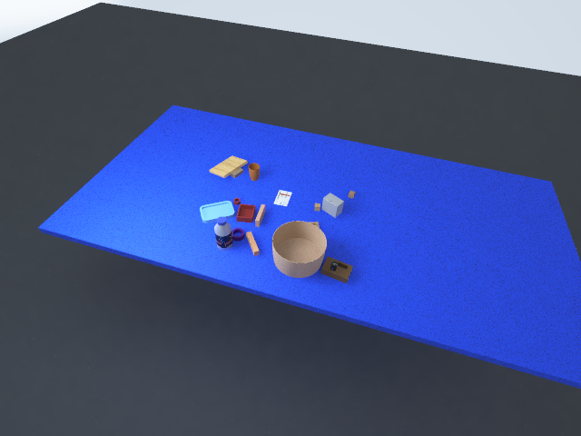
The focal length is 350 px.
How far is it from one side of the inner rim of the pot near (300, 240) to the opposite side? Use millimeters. 176
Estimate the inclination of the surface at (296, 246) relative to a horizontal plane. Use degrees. 0
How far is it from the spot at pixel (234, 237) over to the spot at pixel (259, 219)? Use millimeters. 113
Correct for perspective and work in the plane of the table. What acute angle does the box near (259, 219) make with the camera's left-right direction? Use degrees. 78
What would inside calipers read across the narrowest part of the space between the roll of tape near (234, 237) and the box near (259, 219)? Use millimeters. 53
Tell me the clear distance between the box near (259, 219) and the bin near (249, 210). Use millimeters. 16
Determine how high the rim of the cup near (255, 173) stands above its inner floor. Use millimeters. 60
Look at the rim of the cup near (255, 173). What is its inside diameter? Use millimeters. 44
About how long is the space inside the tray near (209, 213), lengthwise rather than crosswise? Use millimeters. 107
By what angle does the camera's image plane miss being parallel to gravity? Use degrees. 46
